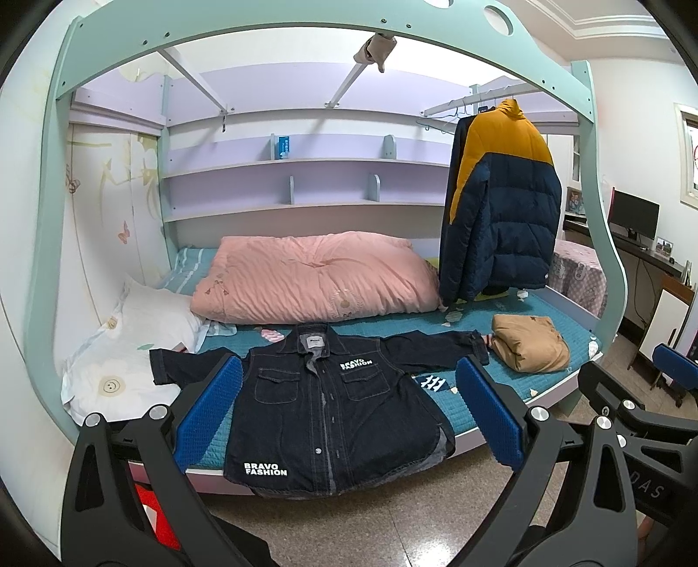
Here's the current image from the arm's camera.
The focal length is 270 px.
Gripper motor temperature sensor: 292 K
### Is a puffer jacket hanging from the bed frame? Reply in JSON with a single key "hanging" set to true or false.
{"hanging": true}

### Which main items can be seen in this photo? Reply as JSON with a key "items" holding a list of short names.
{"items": ["bed", "dark denim shirt jacket", "puffer jacket", "pink duvet", "white pillow", "folded tan garment", "shelves", "blue can", "monitor", "gripper arms"]}

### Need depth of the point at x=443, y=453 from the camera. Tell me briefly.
About 0.567 m from the camera.

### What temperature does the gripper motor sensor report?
The gripper motor sensor reports 292 K.

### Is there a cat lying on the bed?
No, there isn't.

